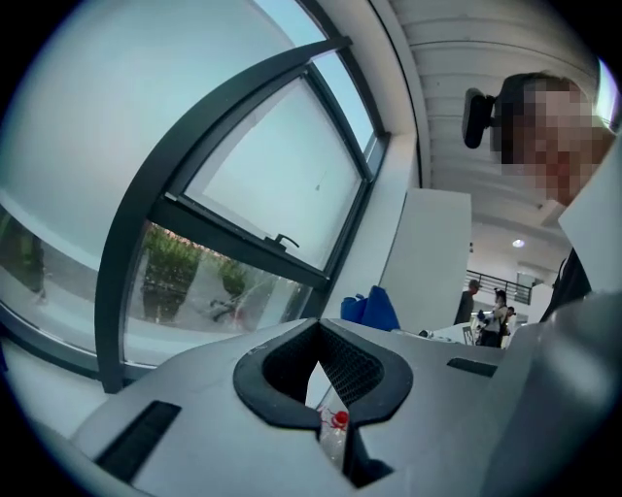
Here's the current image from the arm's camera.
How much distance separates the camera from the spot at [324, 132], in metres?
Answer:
That's 0.678 metres.
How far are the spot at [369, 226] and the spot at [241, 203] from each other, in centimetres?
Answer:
It's about 81.3 centimetres.
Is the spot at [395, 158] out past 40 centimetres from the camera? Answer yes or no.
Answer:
Yes.
